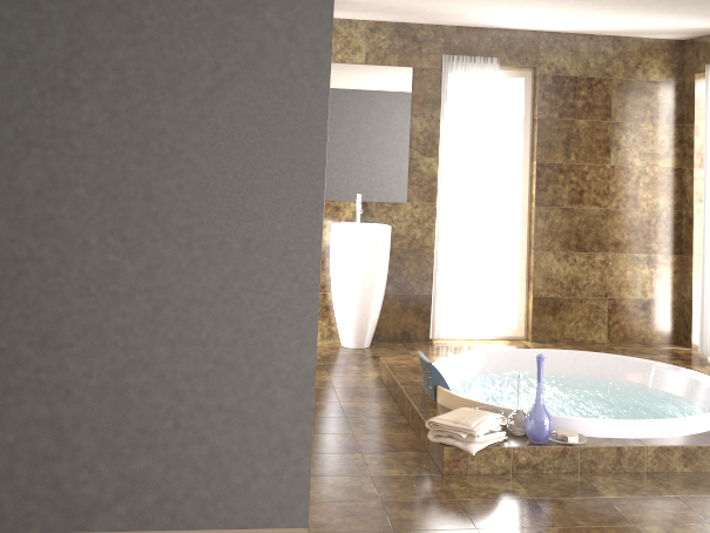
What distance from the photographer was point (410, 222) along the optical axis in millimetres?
8122

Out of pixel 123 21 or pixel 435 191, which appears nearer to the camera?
pixel 123 21

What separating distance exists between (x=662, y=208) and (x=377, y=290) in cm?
252

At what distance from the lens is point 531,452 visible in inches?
200

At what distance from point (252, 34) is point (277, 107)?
31cm

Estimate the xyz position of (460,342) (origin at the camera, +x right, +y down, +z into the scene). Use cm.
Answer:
(83, 57, 826)

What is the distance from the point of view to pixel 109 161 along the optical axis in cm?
406

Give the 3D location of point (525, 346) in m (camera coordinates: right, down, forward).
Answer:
(1.33, 0.61, 8.16)

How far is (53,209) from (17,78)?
0.53 m

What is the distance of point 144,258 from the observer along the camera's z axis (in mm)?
4121

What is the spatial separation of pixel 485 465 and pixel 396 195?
11.1ft

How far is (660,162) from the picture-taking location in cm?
832

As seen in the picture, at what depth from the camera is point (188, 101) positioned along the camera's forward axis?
407 cm

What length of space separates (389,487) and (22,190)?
207cm

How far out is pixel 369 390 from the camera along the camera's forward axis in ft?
21.6

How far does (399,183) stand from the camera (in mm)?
8069

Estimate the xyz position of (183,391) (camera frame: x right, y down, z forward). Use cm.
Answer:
(-67, 47, 420)

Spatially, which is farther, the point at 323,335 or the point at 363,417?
the point at 323,335

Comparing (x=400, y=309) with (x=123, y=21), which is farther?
(x=400, y=309)

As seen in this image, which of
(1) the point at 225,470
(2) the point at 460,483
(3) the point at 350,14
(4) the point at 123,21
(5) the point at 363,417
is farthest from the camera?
(3) the point at 350,14

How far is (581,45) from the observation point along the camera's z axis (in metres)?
8.12

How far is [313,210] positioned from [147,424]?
3.38 feet

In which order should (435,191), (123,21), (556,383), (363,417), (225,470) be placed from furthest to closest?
(435,191) → (556,383) → (363,417) → (225,470) → (123,21)
